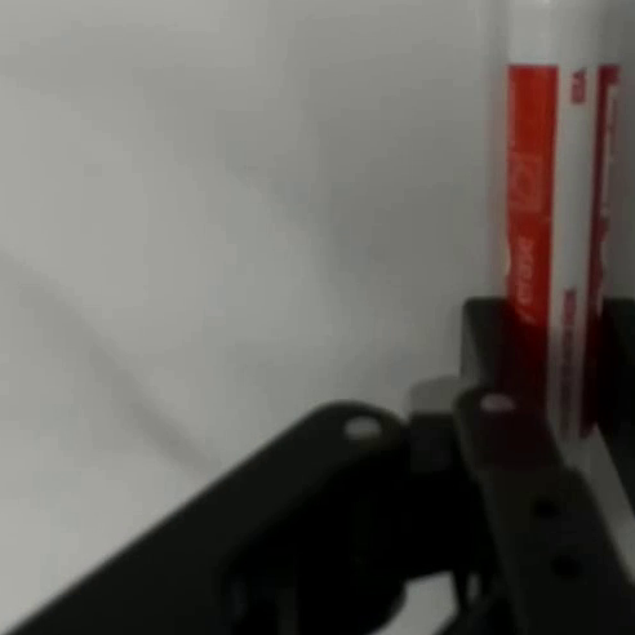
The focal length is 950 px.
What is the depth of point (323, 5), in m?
0.160
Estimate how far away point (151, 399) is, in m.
0.178
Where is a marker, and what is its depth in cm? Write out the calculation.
Position in the image: (562, 56)
Edge pixels: (506, 208), (607, 210)
Size in the image = sqrt((607 - 506)^2 + (210 - 208)^2) = 101 px
Physical size: about 1.6 cm
Distance from the camera = focal length * physical size / size in the image = 950 * 1.6 / 101 = 15.0 cm
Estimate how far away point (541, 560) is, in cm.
9.0
